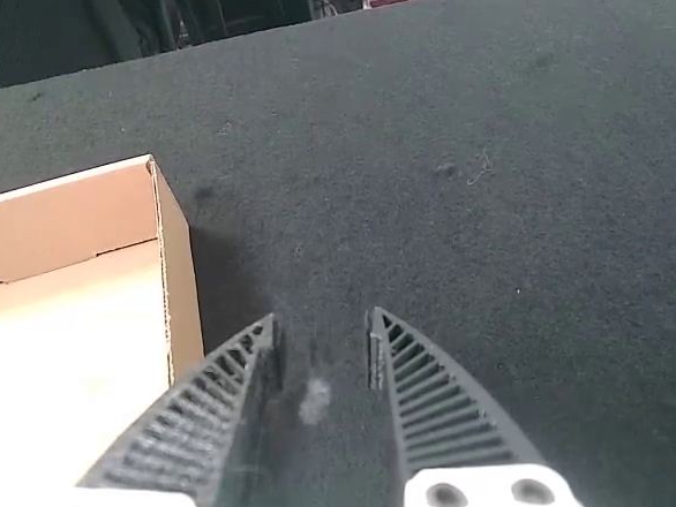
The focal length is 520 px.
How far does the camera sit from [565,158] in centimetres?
26.0

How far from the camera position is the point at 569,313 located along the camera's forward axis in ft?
0.701

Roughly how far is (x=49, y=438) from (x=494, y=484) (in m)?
0.192

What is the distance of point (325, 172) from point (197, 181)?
0.072m

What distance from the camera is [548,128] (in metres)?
0.273

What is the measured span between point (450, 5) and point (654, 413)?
276 mm

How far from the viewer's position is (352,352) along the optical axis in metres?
0.218

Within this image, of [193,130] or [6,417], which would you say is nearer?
[6,417]

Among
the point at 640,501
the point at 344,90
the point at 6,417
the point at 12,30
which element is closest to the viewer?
the point at 640,501

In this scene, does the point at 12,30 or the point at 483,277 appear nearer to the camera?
the point at 483,277

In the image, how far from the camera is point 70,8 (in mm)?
547

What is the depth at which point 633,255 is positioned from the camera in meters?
0.225

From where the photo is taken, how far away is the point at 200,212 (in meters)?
0.276

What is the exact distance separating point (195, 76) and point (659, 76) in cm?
27.5

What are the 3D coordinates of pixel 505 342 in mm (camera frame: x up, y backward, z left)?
(-36, -211, -67)

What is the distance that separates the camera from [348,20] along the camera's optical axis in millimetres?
357

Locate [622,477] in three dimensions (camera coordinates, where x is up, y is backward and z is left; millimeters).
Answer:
(-76, -178, -96)
